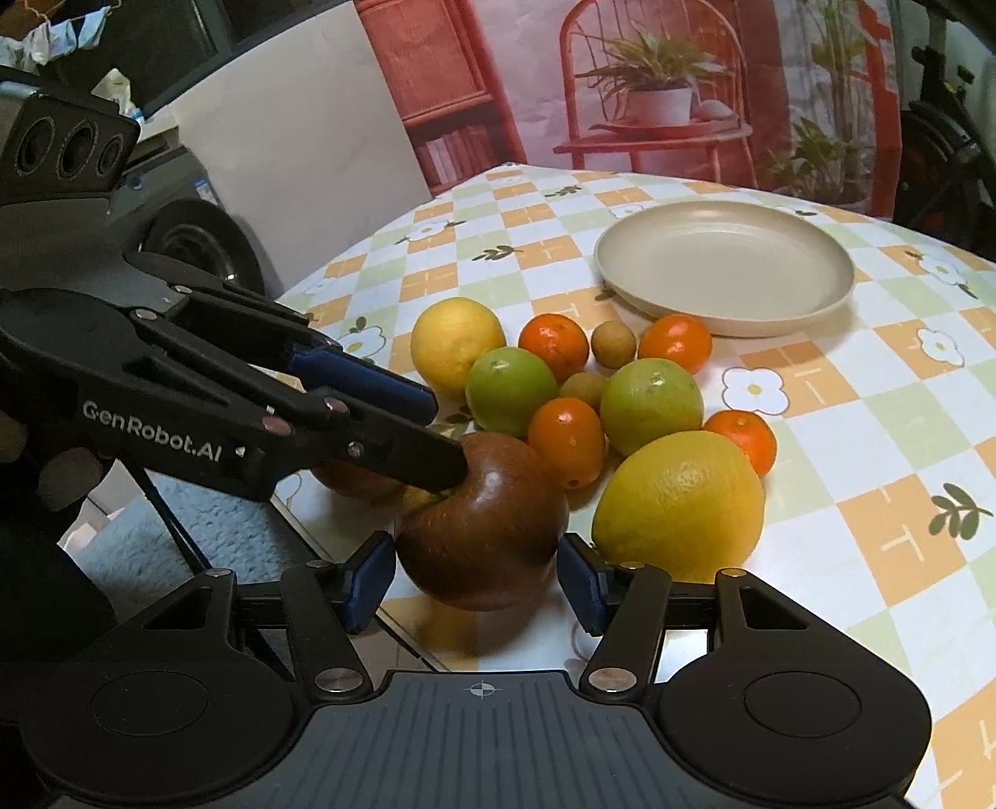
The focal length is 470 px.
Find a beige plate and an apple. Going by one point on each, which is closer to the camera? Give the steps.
Beige plate: at (752, 271), depth ≈ 28.3 cm
Apple: at (479, 549), depth ≈ 12.7 cm
Compare the depths: 12.7 < 28.3
Answer: apple
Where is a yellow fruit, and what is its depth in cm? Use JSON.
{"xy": [683, 506], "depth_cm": 13.6}
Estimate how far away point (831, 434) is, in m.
0.182
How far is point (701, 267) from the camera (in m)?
0.301
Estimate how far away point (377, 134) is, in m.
1.022
